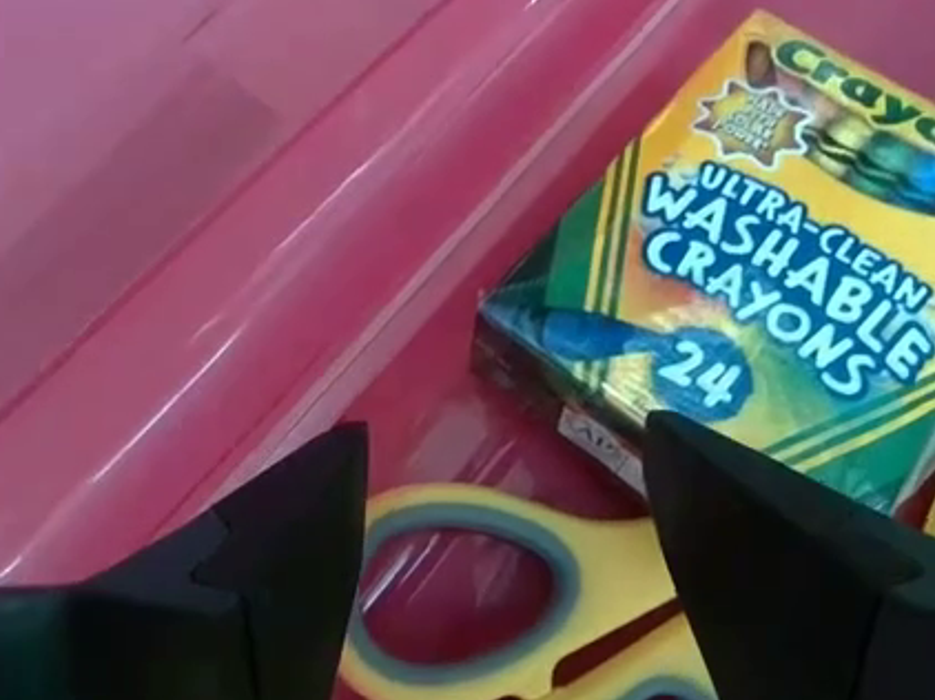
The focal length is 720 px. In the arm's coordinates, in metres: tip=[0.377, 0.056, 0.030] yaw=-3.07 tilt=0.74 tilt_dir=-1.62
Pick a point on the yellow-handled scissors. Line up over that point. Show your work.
Yellow-handled scissors: pixel (599, 554)
Where the gripper would land: (475, 478)
Error right in the picture ≈ 0.022 m
Error up in the picture ≈ -0.014 m
Picture right, in the arm's axes = (cos(yaw), sin(yaw)) = (cos(-3.07), sin(-3.07)) = (-0.997, -0.072)
Picture up, in the arm's axes = (-sin(yaw), cos(yaw)) = (0.072, -0.997)
Move = error right × picture right + error up × picture up = 0.022 × (-0.997, -0.072) + (-0.014) × (0.072, -0.997) = (-0.023, 0.012) m
New position = tip + move = (0.377, 0.056) + (-0.023, 0.012) = (0.354, 0.068) m
Length of the move = √((-0.023)² + 0.012²) = 0.026 m
Lined up before the move (within 0.02 m)? 0.026 ≥ 0.02, so no
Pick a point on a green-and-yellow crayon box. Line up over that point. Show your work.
Green-and-yellow crayon box: pixel (767, 284)
Where the gripper would land: (475, 478)
Error right in the picture ≈ 0.048 m
Error up in the picture ≈ 0.030 m
Picture right, in the arm's axes = (cos(yaw), sin(yaw)) = (cos(-3.07), sin(-3.07)) = (-0.997, -0.072)
Picture up, in the arm's axes = (-sin(yaw), cos(yaw)) = (0.072, -0.997)
Move = error right × picture right + error up × picture up = 0.048 × (-0.997, -0.072) + 0.030 × (0.072, -0.997) = (-0.046, -0.033) m
New position = tip + move = (0.377, 0.056) + (-0.046, -0.033) = (0.331, 0.023) m
Length of the move = √((-0.046)² + (-0.033)²) = 0.057 m
Lined up before the move (within 0.02 m)? 0.057 ≥ 0.02, so no
